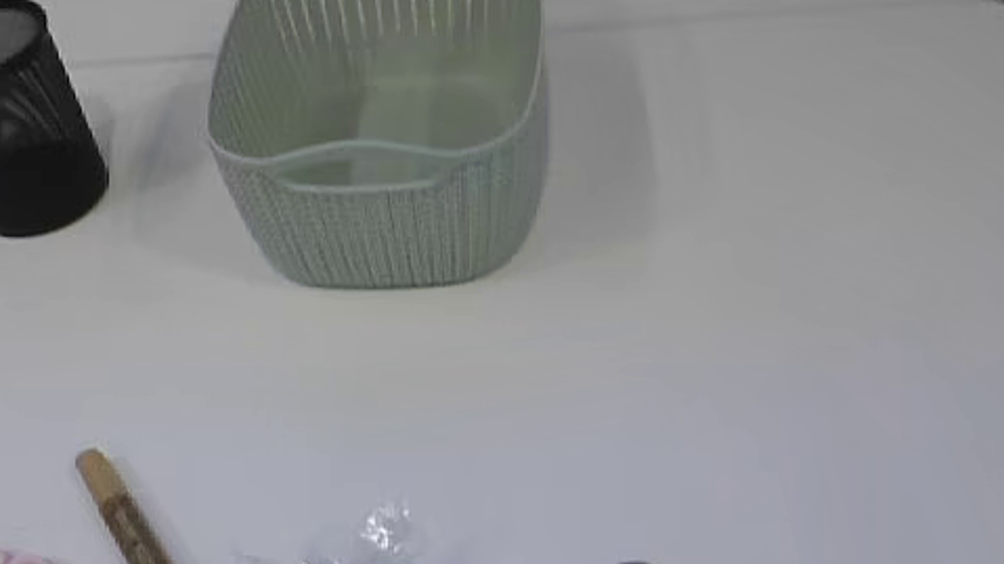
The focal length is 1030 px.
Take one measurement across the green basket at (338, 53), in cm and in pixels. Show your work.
Actual size ≈ 15.5 cm
Edge pixels: (210, 102), (546, 102)
Size in pixels = 546 - 210 = 336 px
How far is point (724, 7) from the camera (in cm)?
62.9
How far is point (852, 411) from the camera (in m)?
0.428
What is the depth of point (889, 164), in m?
0.522
